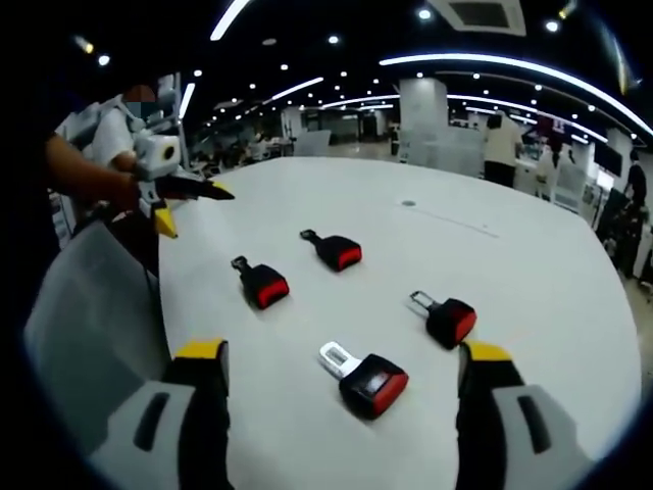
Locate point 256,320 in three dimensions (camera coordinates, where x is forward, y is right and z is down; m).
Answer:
(0.252, -0.100, 0.090)

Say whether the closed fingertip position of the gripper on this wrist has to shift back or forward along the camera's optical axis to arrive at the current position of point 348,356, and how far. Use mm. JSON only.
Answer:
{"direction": "forward", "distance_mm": 75}

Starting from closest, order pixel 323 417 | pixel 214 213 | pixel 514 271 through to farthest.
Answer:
1. pixel 323 417
2. pixel 514 271
3. pixel 214 213

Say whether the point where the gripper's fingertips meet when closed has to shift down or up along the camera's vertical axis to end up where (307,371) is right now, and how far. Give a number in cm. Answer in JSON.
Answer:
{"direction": "down", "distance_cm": 5.9}

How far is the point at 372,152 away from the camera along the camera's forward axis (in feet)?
17.408

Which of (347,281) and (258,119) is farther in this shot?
(258,119)

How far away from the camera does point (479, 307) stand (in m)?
0.231

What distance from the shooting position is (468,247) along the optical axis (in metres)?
0.350

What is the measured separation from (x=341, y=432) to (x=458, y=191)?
0.766m

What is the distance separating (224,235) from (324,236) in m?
0.255

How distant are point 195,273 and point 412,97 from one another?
5.919 m

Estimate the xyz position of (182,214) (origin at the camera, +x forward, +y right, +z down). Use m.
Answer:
(0.697, -0.613, -0.140)

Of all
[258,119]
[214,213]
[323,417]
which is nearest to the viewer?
[323,417]

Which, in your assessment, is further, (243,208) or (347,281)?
(243,208)

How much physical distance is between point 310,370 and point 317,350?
0.025 metres

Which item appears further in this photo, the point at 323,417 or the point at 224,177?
the point at 224,177

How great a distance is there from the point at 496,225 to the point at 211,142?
6644 mm

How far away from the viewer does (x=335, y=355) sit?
0.666 feet

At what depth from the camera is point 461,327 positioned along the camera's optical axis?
0.183 metres

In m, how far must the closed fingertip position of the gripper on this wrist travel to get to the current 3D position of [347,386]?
0.055

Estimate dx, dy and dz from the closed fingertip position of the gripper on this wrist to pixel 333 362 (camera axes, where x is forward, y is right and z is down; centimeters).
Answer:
(7.1, -0.6, 5.2)

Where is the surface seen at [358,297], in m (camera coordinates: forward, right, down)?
(0.275, 0.031, 0.062)

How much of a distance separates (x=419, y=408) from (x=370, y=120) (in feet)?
21.577

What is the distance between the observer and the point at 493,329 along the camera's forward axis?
0.197 metres

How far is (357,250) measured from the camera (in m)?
0.326

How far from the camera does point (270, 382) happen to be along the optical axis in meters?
0.179

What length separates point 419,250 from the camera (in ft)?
1.174
